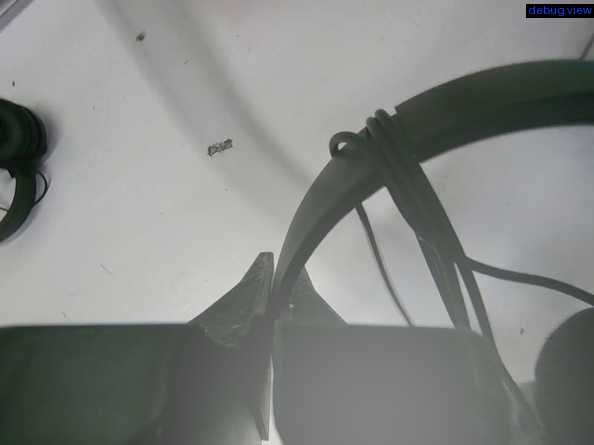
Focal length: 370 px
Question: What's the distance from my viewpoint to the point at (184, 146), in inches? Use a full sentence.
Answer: The estimated depth of the point at (184, 146) from the camera is 15.3 inches.

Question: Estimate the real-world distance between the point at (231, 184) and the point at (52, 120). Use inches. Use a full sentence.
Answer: The vector from the point at (231, 184) to the point at (52, 120) has a length of 9.0 inches.

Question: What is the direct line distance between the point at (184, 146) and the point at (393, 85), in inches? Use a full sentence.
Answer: The straight-line distance between the point at (184, 146) and the point at (393, 85) is 8.9 inches.

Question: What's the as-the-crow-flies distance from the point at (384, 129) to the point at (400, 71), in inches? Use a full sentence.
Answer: A string stretched from the point at (384, 129) to the point at (400, 71) would measure 13.2 inches.

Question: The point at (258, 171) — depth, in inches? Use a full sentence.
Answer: The distance from the camera to the point at (258, 171) comes out to 14.8 inches.

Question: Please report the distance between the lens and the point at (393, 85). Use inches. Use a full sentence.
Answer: Looking through the camera, the point at (393, 85) is about 14.6 inches away.

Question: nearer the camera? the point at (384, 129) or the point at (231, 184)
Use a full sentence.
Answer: Of the point at (231, 184) and the point at (384, 129), the one nearer the lens is the point at (384, 129).

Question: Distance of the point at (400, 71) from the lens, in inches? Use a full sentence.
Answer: The point at (400, 71) lies at roughly 14.7 inches from the camera.

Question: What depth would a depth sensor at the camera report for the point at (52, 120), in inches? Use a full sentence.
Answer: The range from the camera to the point at (52, 120) is 16.2 inches.

